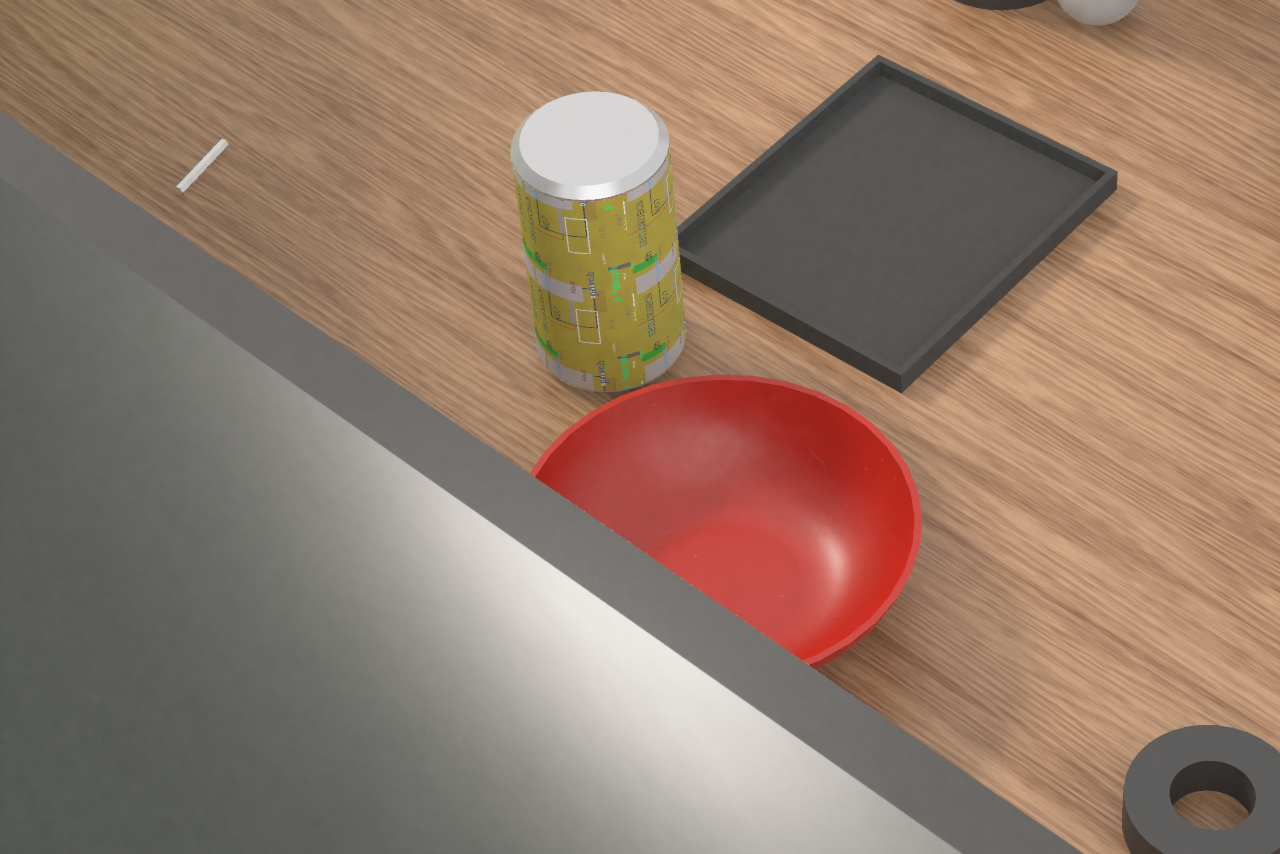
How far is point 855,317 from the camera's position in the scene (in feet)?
4.59

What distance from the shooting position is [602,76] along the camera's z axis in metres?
1.53

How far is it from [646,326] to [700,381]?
45mm

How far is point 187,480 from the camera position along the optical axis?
3.414 ft

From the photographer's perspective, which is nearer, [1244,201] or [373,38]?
[1244,201]

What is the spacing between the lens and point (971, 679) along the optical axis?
4.145 ft

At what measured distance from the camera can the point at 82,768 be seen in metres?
1.32

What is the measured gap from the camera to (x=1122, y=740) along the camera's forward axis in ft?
4.06

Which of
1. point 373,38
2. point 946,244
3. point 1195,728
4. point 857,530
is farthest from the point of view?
point 373,38

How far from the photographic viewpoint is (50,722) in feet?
4.32

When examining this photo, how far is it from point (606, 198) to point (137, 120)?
13.01 inches

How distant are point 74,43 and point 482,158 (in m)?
0.23

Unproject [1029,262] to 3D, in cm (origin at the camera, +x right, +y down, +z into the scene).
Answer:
(17.3, -7.3, 141.1)

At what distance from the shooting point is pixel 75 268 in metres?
1.00

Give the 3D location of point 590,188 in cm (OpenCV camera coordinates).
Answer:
(-2.0, -9.7, 129.5)

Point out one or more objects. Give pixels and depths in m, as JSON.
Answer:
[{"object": "can", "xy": [600, 240], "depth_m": 1.312}]

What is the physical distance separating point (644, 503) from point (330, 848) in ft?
0.79

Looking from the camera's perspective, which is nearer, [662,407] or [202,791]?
[202,791]
